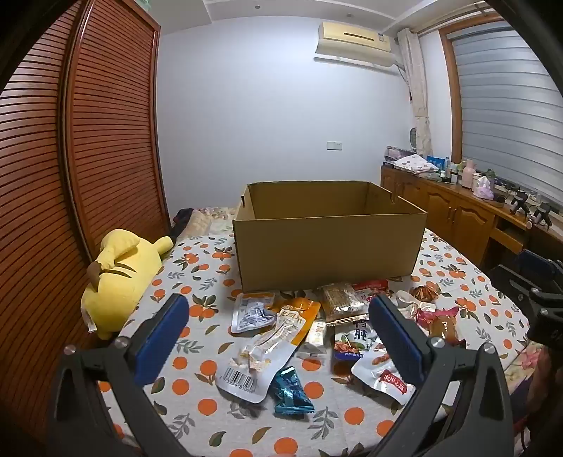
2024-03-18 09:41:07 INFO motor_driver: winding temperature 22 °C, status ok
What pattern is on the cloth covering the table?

Orange fruits and leaves

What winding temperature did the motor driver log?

The motor driver logged a winding temperature of 22 °C.

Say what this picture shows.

A gripper reaches towards assorted packets lying in front of an open cardboard box on a patterned cloth in a room.

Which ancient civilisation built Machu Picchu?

The Inca

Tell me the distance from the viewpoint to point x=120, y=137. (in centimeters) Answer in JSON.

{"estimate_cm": 71.8}

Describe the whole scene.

Assorted packets and an open cardboard box sit on a cloth-covered surface, with dark gripper fingers with blue pads in the foreground. A yellow plush toy leans by a slatted brown wardrobe on the left. Behind are a pale wall with an air conditioner, a wooden cabinet and a window with closed blinds.

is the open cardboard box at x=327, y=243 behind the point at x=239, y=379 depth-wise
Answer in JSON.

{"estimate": true}

